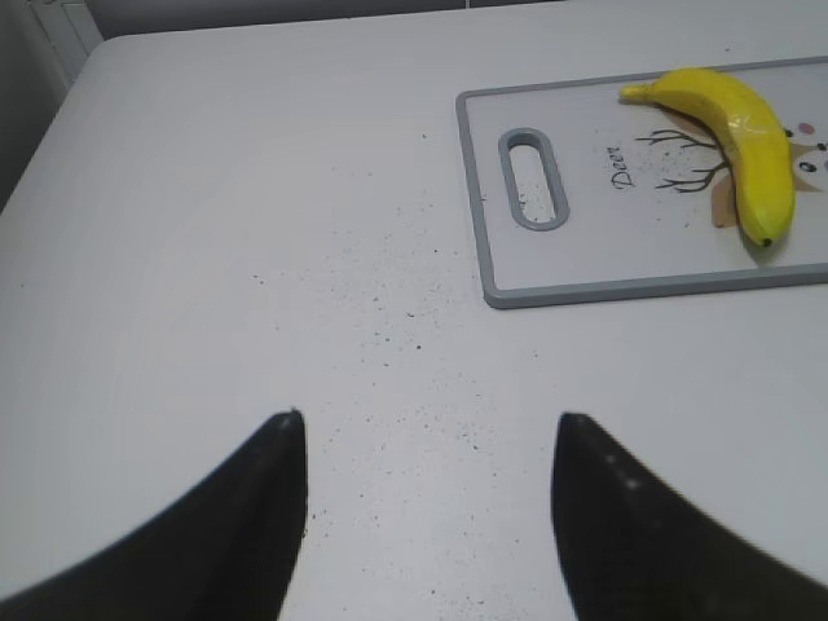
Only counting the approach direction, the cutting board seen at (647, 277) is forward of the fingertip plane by 11 in.
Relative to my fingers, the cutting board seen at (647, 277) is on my right.
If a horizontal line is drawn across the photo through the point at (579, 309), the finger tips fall below it.
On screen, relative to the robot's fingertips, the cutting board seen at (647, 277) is higher.
